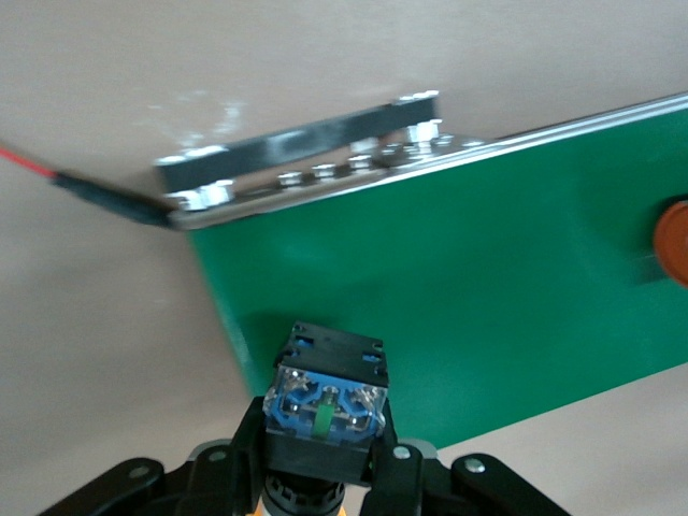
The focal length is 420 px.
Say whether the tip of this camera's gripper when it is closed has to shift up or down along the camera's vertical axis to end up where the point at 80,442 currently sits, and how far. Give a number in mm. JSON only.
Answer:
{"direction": "down", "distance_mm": 47}

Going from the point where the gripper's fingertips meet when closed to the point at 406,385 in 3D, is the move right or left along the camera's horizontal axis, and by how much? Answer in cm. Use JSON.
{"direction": "right", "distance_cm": 3.9}

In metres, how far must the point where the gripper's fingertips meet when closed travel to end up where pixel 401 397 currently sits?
0.056

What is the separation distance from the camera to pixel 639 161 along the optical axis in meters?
0.186

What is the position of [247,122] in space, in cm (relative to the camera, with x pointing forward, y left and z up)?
(21.0, 5.0, 7.1)

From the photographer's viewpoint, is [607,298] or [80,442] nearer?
[607,298]

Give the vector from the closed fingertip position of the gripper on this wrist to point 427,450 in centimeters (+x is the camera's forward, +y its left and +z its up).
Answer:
(2.5, -4.7, -2.4)

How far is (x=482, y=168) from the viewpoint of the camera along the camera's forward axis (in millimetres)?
172

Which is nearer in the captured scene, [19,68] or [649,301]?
[19,68]

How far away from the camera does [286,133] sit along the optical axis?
0.165 m

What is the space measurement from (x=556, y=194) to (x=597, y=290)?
0.060m

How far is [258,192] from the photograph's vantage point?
0.537 ft

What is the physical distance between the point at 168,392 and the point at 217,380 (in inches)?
1.19

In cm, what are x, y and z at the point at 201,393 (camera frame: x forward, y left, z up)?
(25.9, 9.1, -8.2)

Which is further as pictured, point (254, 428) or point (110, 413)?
point (110, 413)

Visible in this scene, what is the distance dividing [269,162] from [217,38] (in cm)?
8.0

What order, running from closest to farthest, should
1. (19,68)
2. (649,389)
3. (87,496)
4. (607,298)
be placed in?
1. (87,496)
2. (19,68)
3. (607,298)
4. (649,389)

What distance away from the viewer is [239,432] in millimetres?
132

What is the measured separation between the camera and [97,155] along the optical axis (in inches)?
7.87

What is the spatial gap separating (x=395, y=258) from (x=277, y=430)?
8.5 cm

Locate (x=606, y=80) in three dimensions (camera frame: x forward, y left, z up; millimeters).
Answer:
(246, -155, 109)

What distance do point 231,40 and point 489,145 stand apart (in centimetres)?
12.9

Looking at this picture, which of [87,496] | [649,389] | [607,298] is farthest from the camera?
[649,389]

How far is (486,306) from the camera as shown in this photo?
0.646 ft

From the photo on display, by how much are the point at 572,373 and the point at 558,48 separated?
18.1 centimetres

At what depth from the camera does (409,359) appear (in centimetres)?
19.9

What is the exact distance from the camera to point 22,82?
0.183m
